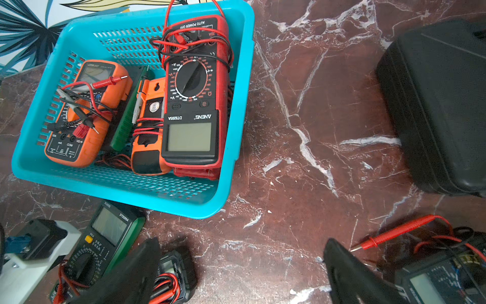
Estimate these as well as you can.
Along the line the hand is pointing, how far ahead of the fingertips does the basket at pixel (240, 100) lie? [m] Something like 0.136 meters.
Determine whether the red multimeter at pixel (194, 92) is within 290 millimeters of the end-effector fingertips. yes
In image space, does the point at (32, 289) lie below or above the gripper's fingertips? In the photo, the point at (32, 289) is below the gripper's fingertips.
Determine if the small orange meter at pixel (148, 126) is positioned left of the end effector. yes
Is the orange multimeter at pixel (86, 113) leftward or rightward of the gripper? Easy: left.
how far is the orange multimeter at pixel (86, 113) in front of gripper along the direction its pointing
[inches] Something like 8.0 inches.
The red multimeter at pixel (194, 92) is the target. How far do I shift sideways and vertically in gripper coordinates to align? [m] You'd move 0.059 meters left and 0.052 meters up.
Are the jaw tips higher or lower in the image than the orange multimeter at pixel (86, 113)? The jaw tips are lower in the image.
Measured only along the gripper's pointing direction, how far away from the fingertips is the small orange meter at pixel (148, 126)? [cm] I'd say 20.6 centimeters.
